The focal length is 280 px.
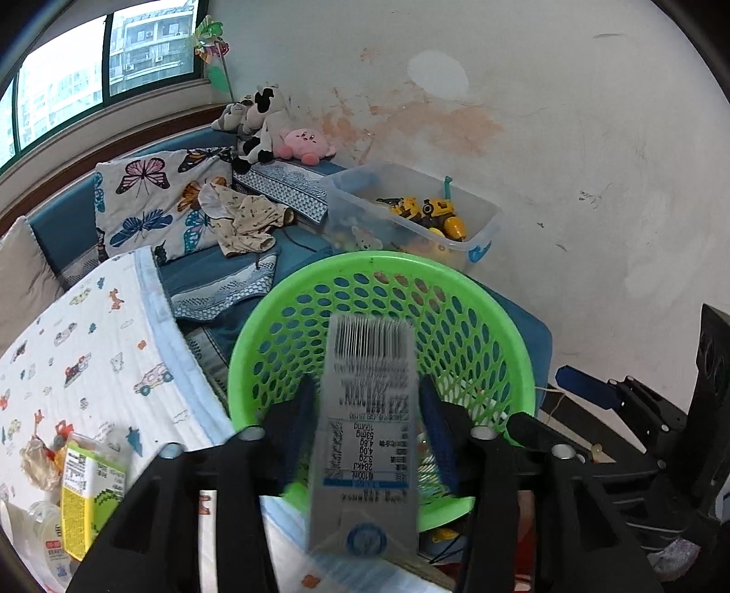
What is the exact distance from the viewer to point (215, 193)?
83.9 centimetres

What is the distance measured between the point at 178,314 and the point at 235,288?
17.7 cm

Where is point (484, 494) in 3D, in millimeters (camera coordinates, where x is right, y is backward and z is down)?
(29, -53, 44)

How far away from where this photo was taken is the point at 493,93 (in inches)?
19.96

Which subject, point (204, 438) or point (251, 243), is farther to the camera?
point (251, 243)

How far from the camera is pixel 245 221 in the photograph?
853mm

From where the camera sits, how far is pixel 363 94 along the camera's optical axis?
2.418ft

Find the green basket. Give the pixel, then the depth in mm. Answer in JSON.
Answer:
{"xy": [497, 328], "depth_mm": 259}

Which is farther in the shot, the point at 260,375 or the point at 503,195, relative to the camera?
the point at 503,195

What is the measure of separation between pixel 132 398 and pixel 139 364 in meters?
0.042

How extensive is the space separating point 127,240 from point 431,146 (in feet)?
3.424

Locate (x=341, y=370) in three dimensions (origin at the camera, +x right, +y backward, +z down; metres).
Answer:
(-0.009, -0.110, 0.024)

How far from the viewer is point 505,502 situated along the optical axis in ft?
0.160

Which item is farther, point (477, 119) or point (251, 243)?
point (251, 243)

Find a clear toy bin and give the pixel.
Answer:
(411, 214)

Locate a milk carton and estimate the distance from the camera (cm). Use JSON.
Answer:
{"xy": [365, 437], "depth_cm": 9.5}

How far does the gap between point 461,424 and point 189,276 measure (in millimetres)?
880

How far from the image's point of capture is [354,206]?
66.3cm

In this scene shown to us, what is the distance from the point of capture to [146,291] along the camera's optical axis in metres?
0.292

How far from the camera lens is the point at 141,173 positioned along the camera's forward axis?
2.184ft

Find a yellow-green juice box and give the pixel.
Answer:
(87,492)
